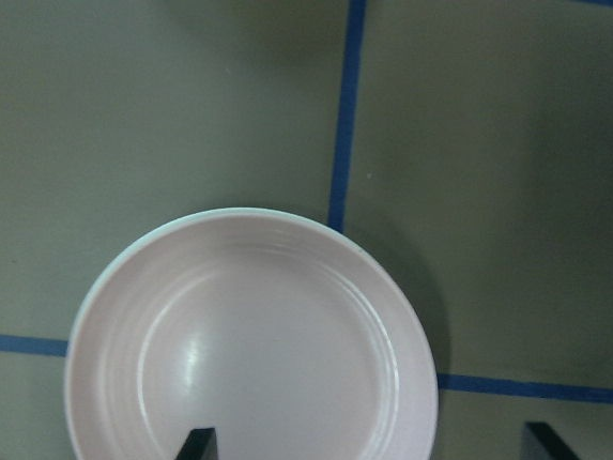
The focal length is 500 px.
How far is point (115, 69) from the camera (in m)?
0.285
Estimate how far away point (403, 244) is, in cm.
30.1
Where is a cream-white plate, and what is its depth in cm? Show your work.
Position in the image: (249, 323)
Endpoints: (66, 361), (432, 361)
Apparent size = 432 - 66 = 366 px
Actual size ≈ 20.2 cm
Depth = focal length * actual size / apparent size = 500 * 20.2 / 366 = 27.6 cm
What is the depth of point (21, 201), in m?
0.291
